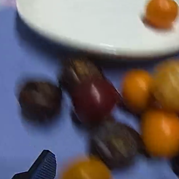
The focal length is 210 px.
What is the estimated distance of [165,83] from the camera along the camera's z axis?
0.143 meters

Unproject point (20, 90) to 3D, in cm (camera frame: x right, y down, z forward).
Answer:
(-5.7, 0.1, 16.3)

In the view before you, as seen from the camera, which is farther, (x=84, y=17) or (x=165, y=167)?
(x=84, y=17)

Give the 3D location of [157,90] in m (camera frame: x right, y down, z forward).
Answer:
(0.051, 0.001, 0.149)

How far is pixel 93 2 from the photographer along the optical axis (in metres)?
0.287

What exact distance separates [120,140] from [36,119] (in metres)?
0.078

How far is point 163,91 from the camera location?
143 mm

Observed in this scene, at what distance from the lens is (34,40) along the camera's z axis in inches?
9.41

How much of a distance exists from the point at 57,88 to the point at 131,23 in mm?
148

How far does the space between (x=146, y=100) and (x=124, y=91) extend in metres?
0.021

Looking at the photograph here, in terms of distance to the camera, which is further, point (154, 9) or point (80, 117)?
point (154, 9)

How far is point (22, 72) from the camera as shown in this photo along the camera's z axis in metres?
0.210

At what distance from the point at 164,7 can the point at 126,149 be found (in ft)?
0.603

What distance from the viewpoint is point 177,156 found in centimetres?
15.1

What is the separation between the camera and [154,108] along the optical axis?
16.3 cm

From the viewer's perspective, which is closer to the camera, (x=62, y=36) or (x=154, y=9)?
(x=62, y=36)

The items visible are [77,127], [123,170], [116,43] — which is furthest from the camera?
[116,43]

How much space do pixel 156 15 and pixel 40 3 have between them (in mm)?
157

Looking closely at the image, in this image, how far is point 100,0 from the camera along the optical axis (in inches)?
11.41

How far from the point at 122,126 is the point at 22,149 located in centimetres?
8.6

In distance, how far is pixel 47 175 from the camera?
108mm

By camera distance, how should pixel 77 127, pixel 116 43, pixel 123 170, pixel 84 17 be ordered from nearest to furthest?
pixel 123 170 < pixel 77 127 < pixel 116 43 < pixel 84 17

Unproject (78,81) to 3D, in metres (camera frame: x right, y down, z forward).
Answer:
(-0.010, -0.007, 0.186)
